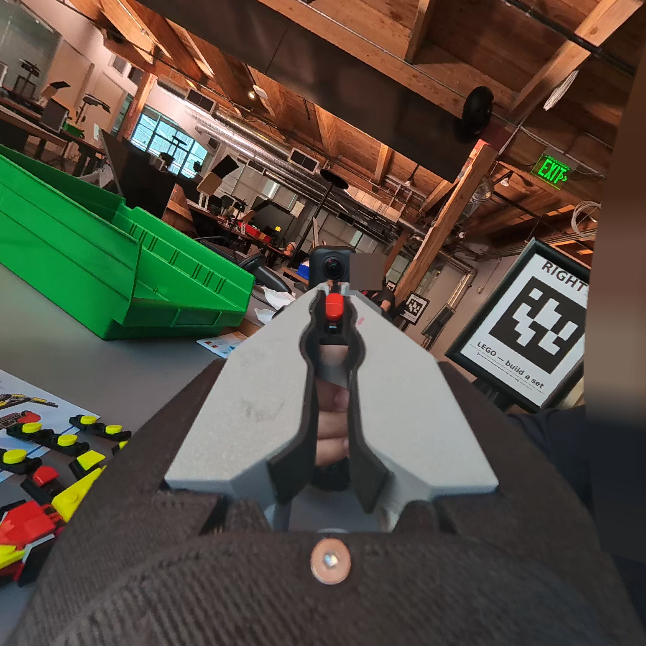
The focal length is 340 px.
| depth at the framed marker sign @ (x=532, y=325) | 702 mm |
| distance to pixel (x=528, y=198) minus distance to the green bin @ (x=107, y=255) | 4355 mm |
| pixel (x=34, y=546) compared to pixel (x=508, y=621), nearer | pixel (x=508, y=621) |
